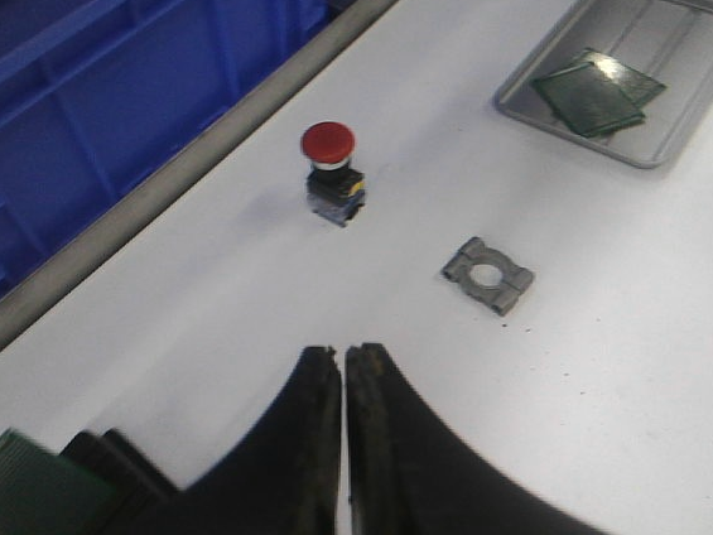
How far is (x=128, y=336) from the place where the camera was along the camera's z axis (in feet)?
1.42

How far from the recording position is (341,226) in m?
0.48

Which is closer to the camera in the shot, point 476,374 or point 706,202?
point 476,374

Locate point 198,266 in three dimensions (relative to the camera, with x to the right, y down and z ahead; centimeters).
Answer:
(-11.9, -0.1, 46.4)

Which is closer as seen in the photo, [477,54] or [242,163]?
[242,163]

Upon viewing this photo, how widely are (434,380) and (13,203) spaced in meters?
0.29

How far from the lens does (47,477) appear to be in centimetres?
31.1

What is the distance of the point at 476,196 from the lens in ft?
1.59

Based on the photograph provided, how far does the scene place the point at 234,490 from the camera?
0.221ft

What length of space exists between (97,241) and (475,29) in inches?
15.91

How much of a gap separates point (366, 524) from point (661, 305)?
0.39 meters

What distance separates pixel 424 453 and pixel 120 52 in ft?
1.26

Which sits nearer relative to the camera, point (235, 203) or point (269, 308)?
point (269, 308)

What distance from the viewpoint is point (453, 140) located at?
522 millimetres

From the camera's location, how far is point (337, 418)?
110 millimetres

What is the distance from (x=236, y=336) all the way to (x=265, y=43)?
252 mm

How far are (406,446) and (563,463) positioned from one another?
0.32 m

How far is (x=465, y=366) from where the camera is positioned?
40.5 cm

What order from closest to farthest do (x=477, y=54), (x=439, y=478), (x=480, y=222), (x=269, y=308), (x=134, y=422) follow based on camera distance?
(x=439, y=478) → (x=134, y=422) → (x=269, y=308) → (x=480, y=222) → (x=477, y=54)

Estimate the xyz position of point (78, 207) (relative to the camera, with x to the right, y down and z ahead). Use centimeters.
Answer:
(-20.0, -4.3, 44.2)

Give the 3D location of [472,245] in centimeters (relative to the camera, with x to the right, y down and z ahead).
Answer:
(8.3, -1.6, 44.4)

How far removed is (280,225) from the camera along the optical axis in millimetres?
481

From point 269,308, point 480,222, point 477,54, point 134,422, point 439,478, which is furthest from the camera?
point 477,54
